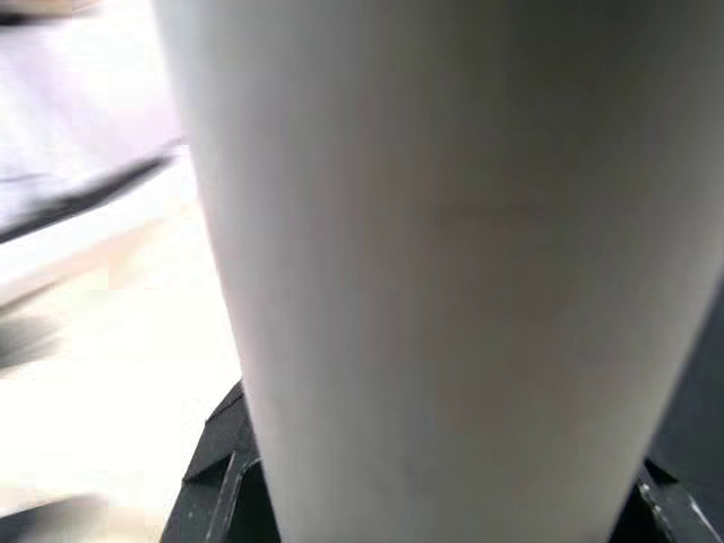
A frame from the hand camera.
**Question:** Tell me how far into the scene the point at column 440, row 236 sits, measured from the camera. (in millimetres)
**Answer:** Somewhere near 46 millimetres.

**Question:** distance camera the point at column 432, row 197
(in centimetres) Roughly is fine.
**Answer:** Close to 4 centimetres.

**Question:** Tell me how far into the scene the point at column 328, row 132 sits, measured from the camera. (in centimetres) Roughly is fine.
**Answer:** Depth: 4 centimetres.

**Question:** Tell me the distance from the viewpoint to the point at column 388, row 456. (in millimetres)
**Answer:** Close to 58 millimetres.

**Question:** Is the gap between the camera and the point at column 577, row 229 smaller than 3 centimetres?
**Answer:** No

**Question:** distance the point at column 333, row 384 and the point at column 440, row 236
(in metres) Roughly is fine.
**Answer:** 0.02 metres or so.

